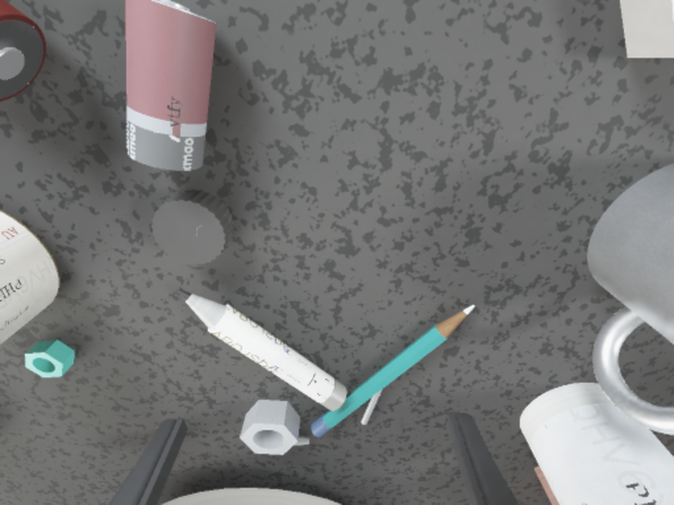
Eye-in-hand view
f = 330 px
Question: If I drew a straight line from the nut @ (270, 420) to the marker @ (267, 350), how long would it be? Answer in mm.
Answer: 60 mm.

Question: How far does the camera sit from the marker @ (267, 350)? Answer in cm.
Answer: 17.6 cm.

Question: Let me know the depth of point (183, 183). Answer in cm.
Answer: 14.7 cm.

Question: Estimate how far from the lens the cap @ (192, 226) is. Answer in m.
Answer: 0.142 m.

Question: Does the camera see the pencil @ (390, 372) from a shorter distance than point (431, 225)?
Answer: No.

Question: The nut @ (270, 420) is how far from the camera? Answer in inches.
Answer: 8.1 in.

